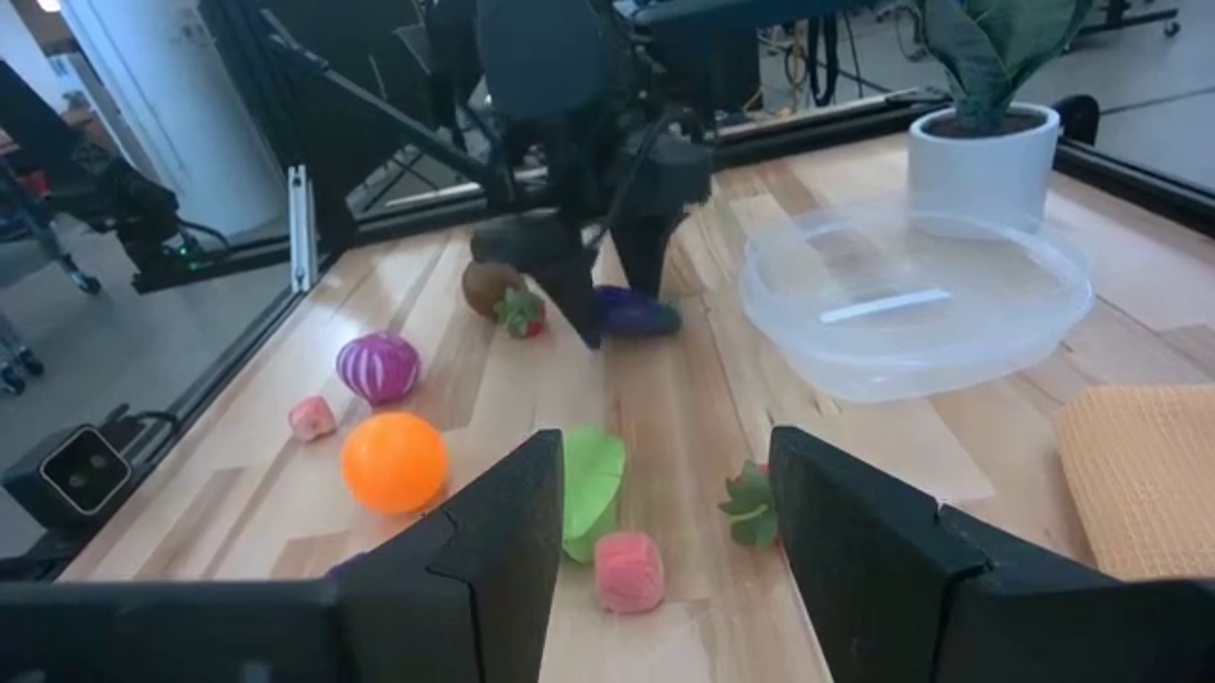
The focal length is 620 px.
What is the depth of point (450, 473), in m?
0.354
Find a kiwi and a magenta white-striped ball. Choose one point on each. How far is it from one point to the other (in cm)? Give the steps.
Kiwi: at (479, 287), depth: about 49.1 cm
Magenta white-striped ball: at (376, 359), depth: about 40.8 cm
Gap across the image: about 7.5 cm
Depth gap = 49.1 - 40.8 = 8.3 cm
Total distance = sqrt(gap across the image^2 + depth gap^2) = sqrt(7.5^2 + 8.3^2) = 11.2 cm
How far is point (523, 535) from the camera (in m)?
0.075
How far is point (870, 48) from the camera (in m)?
3.452
